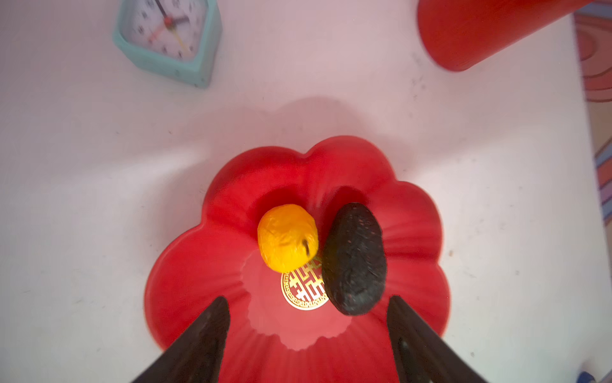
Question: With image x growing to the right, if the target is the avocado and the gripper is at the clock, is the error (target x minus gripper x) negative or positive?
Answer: positive

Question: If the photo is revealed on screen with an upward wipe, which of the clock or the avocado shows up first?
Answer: the avocado

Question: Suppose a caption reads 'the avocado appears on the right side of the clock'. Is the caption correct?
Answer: yes

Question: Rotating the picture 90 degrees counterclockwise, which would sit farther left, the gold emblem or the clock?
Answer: the clock

